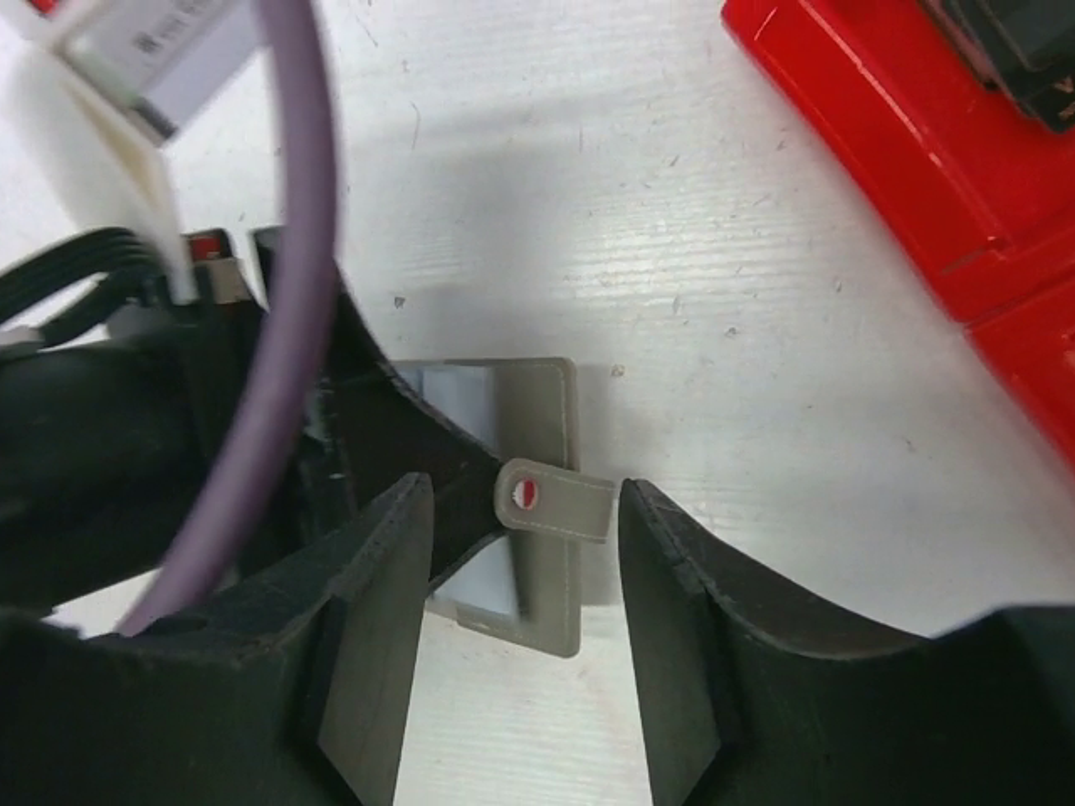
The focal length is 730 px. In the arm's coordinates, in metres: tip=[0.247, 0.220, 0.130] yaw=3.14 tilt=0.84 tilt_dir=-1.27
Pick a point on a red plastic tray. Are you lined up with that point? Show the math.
Red plastic tray: pixel (1048, 222)
Where the gripper would land if it went straight down: (636, 424)
Gap right in the image: about 0.115 m
Gap up in the image: about 0.061 m
Image right, in the arm's axes = (cos(yaw), sin(yaw)) = (cos(3.14), sin(3.14)) = (-1.000, 0.002)
Image up, in the arm's axes = (-sin(yaw), cos(yaw)) = (-0.002, -1.000)
Move = gap right * image right + gap up * image up = 0.115 * (-1.000, 0.002) + 0.061 * (-0.002, -1.000) = (-0.115, -0.061) m
Goal = tip + move = (0.247, 0.220) + (-0.115, -0.061) = (0.132, 0.159) m
Length of the move = sqrt((-0.115)^2 + (-0.061)^2) = 0.130 m
Lined up (within 0.02 m)? 0.130 >= 0.02, so no
